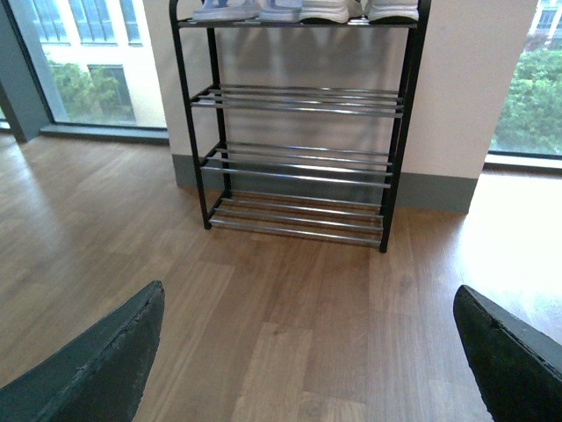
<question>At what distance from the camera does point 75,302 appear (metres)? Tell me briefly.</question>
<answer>The range from the camera to point 75,302 is 0.843 metres.</answer>
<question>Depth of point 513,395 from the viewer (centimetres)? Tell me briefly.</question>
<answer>Point 513,395 sits 7.7 centimetres from the camera.</answer>
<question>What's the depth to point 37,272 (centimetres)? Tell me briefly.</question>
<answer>From where the picture was taken, point 37,272 is about 93.3 centimetres away.</answer>
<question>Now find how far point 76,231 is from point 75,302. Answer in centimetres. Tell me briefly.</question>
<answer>The 3D distance between point 75,302 and point 76,231 comes to 30.9 centimetres.</answer>
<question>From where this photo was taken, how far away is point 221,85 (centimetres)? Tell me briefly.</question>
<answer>Point 221,85 is at a depth of 98.7 centimetres.</answer>
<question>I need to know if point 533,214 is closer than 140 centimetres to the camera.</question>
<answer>Yes.</answer>
